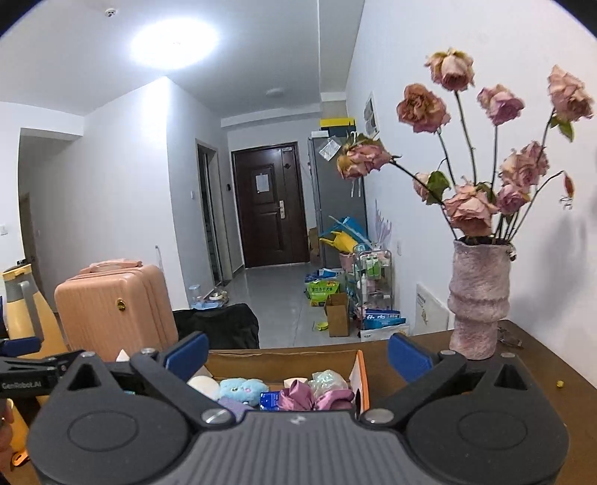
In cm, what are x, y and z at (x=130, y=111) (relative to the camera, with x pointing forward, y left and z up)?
(232.3, 190.9, 178.3)

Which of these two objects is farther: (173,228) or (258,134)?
(258,134)

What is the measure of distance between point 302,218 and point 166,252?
2576 millimetres

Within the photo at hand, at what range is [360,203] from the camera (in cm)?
290.7

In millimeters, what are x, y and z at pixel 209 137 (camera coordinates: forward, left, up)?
(3614, 1334, 1937)

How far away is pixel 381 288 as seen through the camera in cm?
206.2

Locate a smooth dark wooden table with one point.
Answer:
(547, 387)

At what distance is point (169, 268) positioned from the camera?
8.864ft

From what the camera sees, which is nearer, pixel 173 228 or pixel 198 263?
pixel 173 228

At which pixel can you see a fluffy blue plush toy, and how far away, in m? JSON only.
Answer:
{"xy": [241, 388], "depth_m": 0.435}

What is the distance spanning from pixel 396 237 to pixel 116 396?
1932mm

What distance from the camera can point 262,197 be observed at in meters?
4.660

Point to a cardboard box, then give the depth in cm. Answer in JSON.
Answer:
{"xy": [360, 368], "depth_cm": 42.2}

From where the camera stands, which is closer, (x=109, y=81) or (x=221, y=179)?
(x=109, y=81)

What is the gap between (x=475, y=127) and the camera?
25.34 inches

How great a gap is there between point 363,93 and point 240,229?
3286 mm

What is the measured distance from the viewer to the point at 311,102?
12.484ft

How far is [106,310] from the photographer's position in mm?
494

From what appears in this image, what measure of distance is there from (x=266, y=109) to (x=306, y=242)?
2390 mm

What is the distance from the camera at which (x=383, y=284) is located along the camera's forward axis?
80.75 inches
